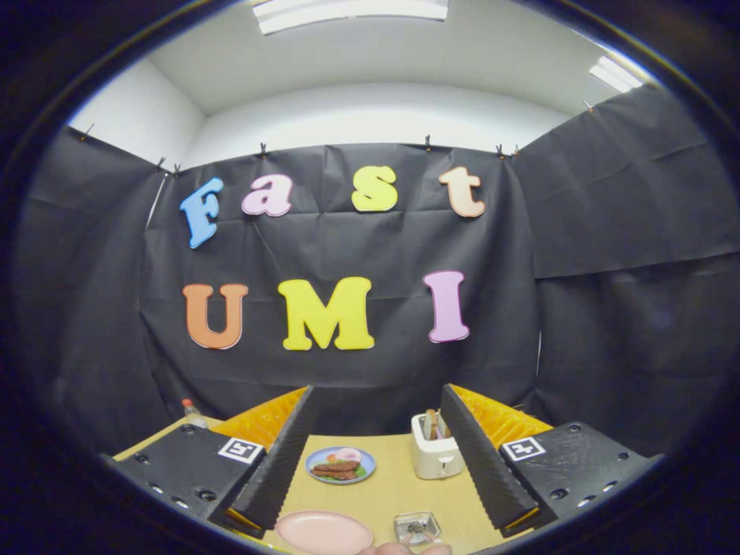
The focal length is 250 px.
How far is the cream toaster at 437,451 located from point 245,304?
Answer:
I'd say 72.3 centimetres.
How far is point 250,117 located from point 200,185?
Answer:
I'd say 53.7 centimetres.
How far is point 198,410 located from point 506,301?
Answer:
I'd say 127.3 centimetres.
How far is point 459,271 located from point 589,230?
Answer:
I'd say 47.8 centimetres.
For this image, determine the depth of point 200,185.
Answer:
It's 77.2 centimetres away.
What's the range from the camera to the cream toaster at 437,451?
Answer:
Estimated at 36.3 centimetres.
